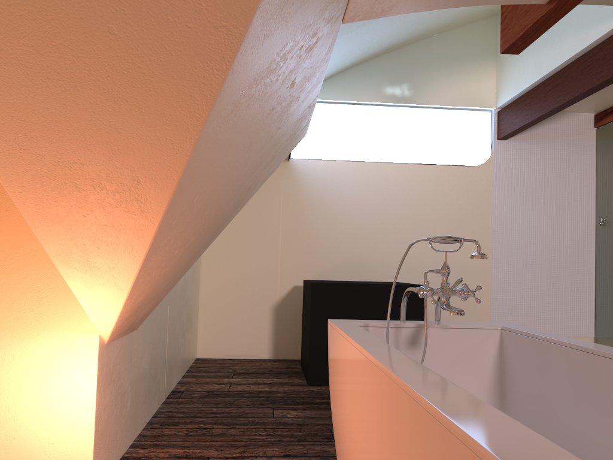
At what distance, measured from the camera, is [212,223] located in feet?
6.98

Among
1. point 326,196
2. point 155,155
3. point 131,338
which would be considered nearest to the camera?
point 155,155

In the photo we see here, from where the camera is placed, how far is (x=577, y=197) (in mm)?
5320

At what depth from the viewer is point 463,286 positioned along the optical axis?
1985 millimetres

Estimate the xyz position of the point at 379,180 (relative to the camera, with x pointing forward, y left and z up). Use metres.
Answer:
(5.18, -0.71, 0.69)

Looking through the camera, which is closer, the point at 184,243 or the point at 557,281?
the point at 184,243

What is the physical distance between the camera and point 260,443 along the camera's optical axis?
265 cm

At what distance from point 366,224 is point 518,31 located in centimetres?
268

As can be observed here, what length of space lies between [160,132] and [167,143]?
0.03m

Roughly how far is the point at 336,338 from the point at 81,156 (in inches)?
47.4

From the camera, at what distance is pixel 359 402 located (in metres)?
1.53

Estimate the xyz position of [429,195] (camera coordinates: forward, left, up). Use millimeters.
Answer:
(5209, -1208, 546)

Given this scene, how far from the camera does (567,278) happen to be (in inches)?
208

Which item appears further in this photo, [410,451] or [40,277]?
[40,277]

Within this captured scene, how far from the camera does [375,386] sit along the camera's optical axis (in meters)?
1.31

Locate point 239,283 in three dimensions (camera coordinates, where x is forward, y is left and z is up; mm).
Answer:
(5029, 633, -307)

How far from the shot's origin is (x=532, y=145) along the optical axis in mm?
5320

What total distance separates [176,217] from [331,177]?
377 cm

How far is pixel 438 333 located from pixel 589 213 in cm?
395

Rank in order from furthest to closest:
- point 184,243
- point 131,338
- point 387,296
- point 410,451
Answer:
point 387,296 → point 131,338 → point 184,243 → point 410,451

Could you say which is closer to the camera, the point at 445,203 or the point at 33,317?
the point at 33,317

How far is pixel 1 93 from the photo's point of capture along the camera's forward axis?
994 millimetres

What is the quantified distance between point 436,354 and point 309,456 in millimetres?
811
